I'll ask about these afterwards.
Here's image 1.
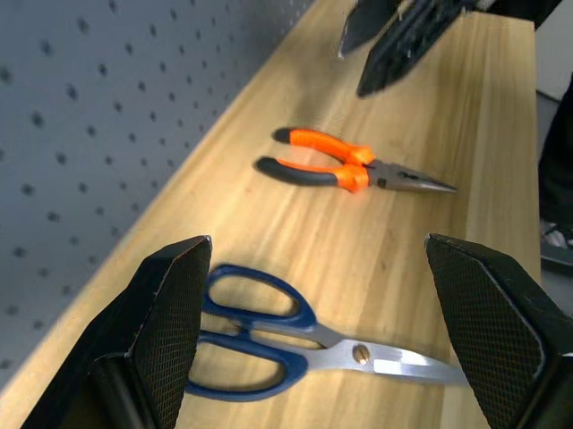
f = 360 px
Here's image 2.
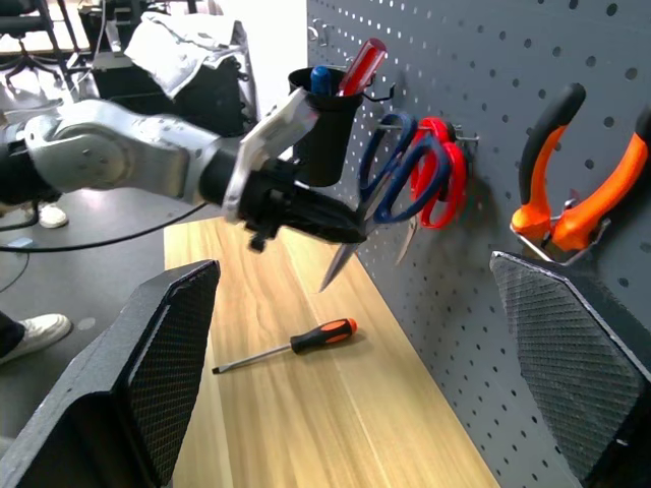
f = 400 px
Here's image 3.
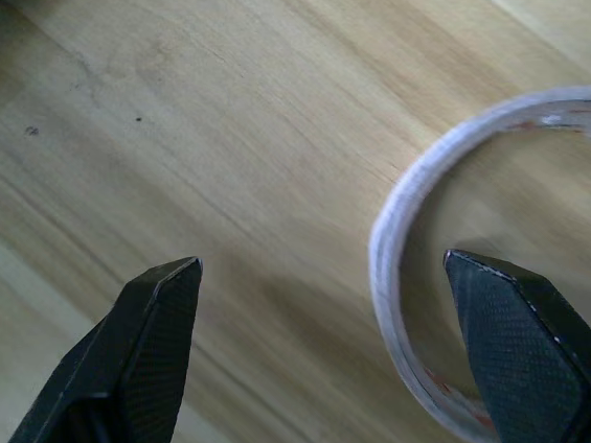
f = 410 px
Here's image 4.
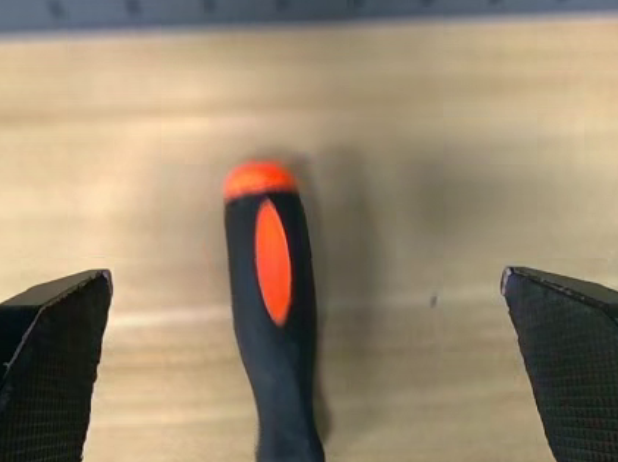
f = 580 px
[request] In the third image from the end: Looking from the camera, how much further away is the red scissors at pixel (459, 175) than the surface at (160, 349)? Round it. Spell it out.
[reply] twenty-four centimetres
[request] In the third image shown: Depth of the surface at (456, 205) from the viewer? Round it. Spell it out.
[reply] eleven centimetres
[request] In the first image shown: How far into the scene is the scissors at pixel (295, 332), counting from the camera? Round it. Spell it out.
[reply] twenty-two centimetres
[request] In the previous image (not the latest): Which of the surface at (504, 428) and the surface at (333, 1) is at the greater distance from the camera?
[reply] the surface at (333, 1)
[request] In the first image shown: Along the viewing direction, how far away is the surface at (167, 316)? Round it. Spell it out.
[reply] seven centimetres
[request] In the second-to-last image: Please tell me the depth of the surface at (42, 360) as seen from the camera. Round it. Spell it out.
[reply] twelve centimetres
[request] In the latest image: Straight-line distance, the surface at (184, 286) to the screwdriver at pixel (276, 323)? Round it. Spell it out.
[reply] four centimetres
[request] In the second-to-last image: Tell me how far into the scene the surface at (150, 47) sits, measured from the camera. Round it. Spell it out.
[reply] twelve centimetres
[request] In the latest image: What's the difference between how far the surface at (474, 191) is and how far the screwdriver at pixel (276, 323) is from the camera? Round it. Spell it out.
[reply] four centimetres
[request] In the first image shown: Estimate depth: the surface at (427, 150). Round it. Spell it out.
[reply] thirty-one centimetres
